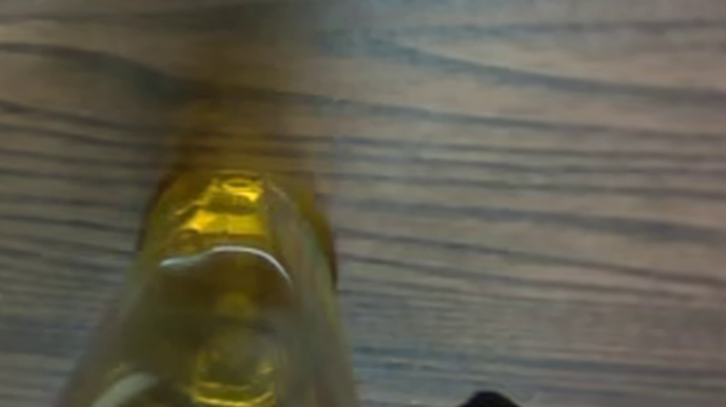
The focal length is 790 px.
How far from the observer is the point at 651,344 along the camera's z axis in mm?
204

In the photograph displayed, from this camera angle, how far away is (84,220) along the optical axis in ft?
0.595

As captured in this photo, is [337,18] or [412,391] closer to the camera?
[337,18]

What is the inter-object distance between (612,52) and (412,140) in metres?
0.047

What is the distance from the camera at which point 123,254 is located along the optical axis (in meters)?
0.184

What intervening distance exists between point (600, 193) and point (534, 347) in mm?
39

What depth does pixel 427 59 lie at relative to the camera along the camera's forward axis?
0.597 ft

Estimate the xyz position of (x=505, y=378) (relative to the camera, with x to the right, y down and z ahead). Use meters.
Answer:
(0.032, 0.041, 0.202)

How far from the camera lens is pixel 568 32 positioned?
18.4 cm

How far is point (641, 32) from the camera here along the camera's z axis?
0.610 feet

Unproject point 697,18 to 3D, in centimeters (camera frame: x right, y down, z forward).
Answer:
(7.1, -4.1, 18.7)

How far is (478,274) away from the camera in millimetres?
195

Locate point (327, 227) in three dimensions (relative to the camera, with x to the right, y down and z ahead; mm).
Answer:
(-9, 6, 189)

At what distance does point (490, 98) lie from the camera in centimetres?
18.6

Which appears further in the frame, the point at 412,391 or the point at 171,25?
the point at 412,391

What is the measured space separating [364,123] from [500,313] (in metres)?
0.055

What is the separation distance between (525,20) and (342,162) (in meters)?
0.051

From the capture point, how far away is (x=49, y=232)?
0.181 m

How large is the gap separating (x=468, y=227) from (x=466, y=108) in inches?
1.09

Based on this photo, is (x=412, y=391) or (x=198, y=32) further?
(x=412, y=391)
